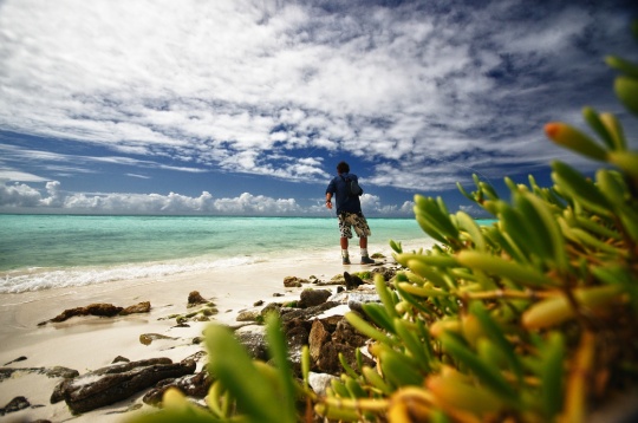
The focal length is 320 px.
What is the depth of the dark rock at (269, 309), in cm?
360.5
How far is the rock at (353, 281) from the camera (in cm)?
435.2
